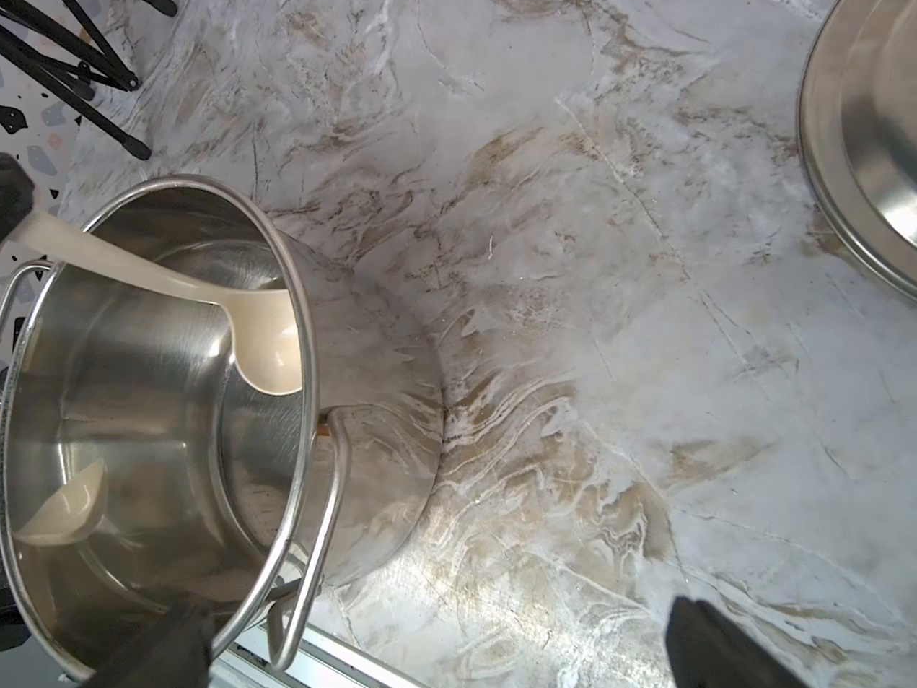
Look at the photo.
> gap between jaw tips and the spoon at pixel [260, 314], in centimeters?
around 27.4 cm
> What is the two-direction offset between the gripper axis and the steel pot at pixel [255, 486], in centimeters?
left: 17.1 cm, down: 20.6 cm
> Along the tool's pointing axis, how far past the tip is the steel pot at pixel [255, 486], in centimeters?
around 27.1 cm
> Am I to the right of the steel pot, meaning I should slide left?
yes
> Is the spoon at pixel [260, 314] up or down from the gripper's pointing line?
down
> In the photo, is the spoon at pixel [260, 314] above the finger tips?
yes
